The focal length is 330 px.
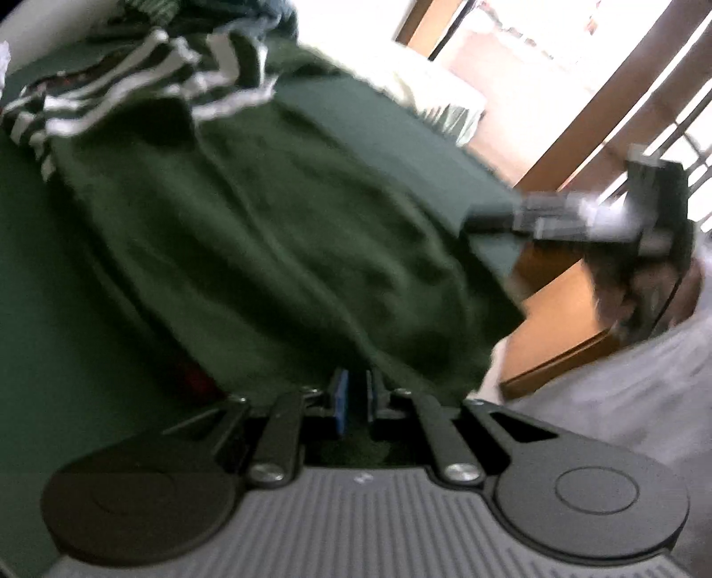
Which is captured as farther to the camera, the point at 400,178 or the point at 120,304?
the point at 400,178

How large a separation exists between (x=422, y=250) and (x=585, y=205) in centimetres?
14.7

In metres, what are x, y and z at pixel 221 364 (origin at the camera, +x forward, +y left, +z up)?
(0.155, 0.074, -0.035)

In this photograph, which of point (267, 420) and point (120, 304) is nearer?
point (267, 420)

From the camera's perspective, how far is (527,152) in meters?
2.26

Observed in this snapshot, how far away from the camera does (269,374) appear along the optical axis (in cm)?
16.4

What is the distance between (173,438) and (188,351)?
9.9cm

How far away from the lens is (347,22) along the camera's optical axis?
842 mm

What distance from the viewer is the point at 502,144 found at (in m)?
2.35

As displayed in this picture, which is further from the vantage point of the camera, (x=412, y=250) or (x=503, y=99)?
(x=503, y=99)

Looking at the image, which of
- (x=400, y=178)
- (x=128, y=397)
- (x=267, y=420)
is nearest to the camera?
(x=267, y=420)

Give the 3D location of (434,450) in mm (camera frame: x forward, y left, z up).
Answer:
(66, -14, -33)

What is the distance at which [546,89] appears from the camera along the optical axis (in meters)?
1.86

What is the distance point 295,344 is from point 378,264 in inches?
3.50

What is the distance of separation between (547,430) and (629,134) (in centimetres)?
153.3

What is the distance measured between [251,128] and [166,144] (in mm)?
85

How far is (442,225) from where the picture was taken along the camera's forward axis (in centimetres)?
28.6

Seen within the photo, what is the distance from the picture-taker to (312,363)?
0.18 meters

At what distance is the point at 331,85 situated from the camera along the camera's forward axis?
384 mm

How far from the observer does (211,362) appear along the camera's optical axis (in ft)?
0.50

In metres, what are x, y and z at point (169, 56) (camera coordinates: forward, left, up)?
(0.259, 0.231, 0.281)

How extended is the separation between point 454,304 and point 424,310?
2.7 cm

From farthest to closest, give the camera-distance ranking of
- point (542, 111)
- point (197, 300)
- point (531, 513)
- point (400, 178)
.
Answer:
1. point (542, 111)
2. point (400, 178)
3. point (197, 300)
4. point (531, 513)
